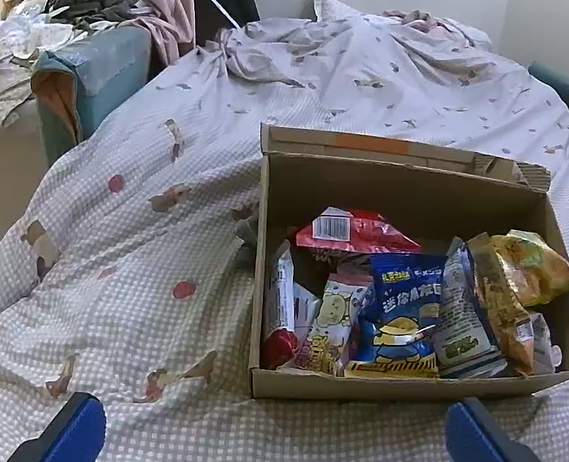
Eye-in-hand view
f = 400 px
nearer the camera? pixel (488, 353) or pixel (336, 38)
pixel (488, 353)
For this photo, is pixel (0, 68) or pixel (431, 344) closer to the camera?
pixel (431, 344)
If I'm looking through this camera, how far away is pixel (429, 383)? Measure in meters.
0.238m
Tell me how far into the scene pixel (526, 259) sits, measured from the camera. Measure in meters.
0.299m
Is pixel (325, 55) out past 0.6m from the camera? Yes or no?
yes
